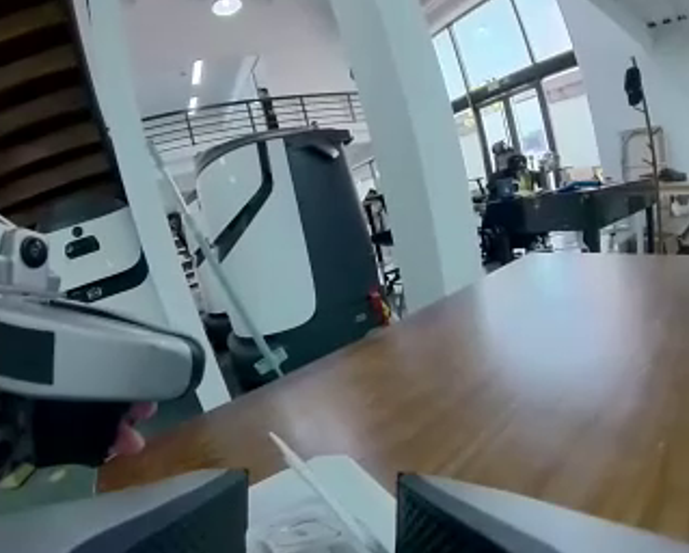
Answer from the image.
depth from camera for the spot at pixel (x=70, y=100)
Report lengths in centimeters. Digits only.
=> 153.1
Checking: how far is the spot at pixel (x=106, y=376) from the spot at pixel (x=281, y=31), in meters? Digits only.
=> 8.115
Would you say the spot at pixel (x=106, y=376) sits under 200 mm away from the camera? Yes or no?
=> yes
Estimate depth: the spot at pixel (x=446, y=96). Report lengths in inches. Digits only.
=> 41.0
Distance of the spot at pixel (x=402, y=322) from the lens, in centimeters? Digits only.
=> 53.3
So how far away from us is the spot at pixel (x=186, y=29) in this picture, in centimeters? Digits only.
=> 514.9
